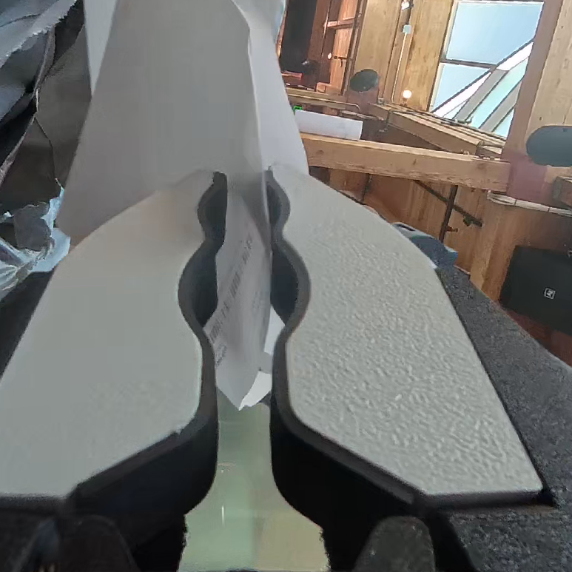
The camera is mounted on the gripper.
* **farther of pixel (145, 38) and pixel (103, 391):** pixel (145, 38)
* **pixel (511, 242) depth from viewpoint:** 398.0cm
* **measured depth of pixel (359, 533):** 7.5cm
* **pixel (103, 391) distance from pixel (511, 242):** 418.3cm
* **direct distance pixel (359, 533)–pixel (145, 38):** 11.0cm
